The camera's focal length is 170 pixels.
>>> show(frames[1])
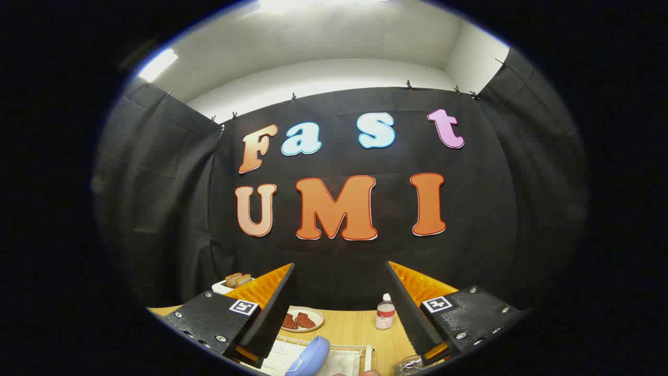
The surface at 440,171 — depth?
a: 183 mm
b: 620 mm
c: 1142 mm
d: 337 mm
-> b
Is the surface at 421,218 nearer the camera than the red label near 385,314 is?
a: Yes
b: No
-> b
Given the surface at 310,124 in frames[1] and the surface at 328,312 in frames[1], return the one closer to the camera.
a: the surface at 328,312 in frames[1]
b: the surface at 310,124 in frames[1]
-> a
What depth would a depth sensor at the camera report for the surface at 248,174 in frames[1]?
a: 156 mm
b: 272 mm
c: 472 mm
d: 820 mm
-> d
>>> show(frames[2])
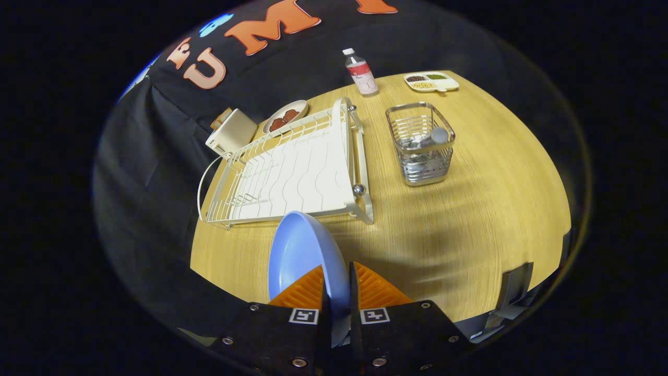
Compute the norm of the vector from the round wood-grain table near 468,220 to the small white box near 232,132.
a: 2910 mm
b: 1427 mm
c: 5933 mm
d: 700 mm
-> d
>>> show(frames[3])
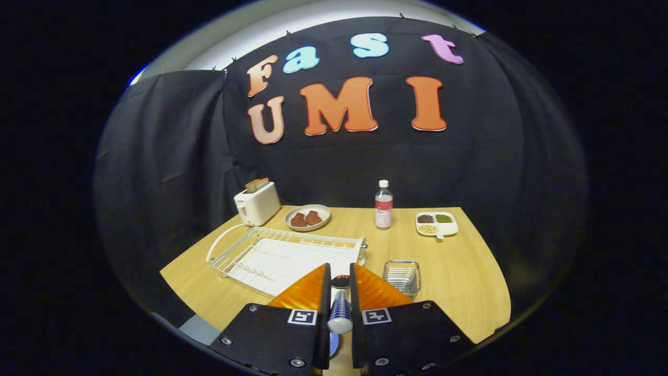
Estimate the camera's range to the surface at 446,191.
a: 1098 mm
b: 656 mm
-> b
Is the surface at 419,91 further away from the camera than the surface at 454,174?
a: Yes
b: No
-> b
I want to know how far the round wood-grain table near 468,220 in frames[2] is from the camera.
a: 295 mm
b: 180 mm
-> b
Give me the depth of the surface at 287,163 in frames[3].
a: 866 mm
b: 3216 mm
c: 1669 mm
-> a
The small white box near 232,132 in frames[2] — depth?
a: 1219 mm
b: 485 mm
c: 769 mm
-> b
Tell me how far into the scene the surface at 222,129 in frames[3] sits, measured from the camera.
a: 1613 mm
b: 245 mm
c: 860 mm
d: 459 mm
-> c
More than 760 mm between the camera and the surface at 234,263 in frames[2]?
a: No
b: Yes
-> a
